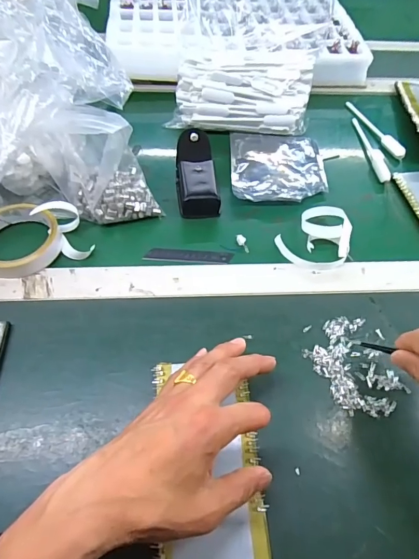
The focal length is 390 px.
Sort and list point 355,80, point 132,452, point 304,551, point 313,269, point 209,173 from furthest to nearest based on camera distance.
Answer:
point 355,80 → point 209,173 → point 313,269 → point 304,551 → point 132,452

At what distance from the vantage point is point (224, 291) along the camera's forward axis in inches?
16.57

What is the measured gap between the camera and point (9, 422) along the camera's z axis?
0.336 meters

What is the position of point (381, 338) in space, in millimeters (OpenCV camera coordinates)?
(175, 60, 399)

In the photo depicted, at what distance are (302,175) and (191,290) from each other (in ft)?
0.756

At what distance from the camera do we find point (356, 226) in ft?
1.599

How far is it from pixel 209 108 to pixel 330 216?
23.0cm

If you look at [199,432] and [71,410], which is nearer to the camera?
[199,432]

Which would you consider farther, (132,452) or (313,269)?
(313,269)

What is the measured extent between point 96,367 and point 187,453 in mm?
154

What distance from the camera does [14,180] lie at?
1.528 ft

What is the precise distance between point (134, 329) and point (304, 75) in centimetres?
41.9

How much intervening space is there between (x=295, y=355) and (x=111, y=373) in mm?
177

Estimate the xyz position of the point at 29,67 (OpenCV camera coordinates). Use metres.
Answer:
(-0.155, -0.183, 0.339)

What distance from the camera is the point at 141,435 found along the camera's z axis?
0.839ft

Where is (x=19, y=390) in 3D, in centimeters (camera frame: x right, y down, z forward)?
(-16.9, 9.9, 35.0)

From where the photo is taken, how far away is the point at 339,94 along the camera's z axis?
2.178 ft

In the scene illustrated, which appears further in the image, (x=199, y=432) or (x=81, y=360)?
(x=81, y=360)

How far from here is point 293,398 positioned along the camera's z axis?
359mm

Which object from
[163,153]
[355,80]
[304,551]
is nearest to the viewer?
[304,551]

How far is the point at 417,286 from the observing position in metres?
0.437

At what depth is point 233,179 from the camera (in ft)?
1.670

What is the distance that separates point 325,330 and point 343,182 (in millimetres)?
230
